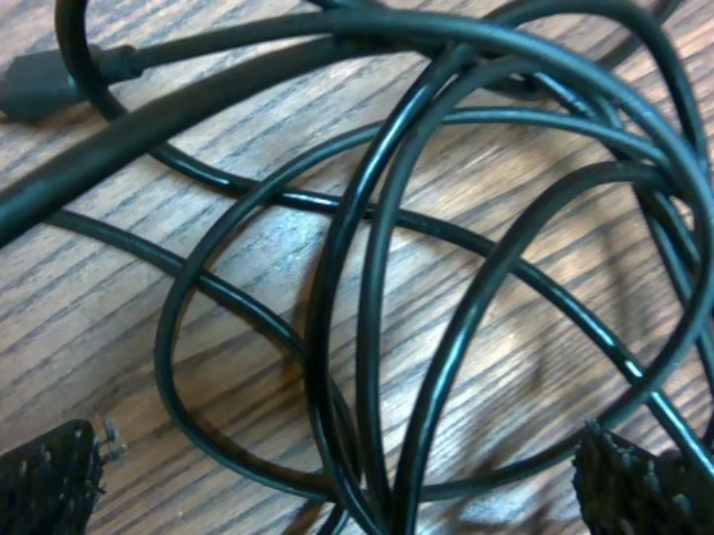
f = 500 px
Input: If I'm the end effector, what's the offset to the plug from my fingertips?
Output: Estimate: 2.7 inches to the left, 2.4 inches up and 1.7 inches forward.
